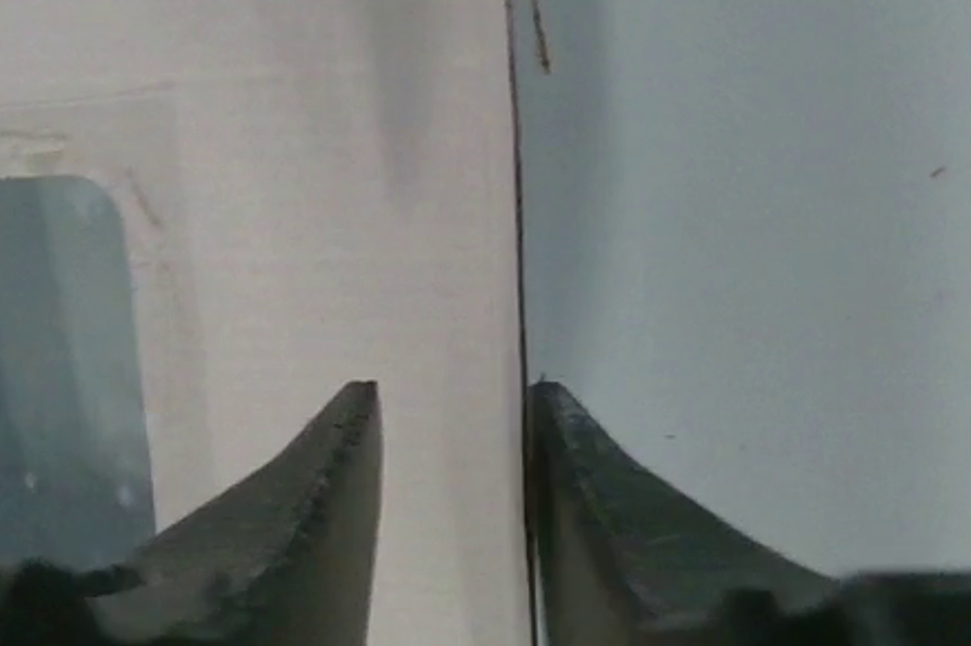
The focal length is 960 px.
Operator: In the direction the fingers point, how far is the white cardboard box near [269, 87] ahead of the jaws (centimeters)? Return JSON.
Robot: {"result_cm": 8}
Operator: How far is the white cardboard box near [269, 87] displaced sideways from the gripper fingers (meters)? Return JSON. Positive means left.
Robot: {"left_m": 0.04}
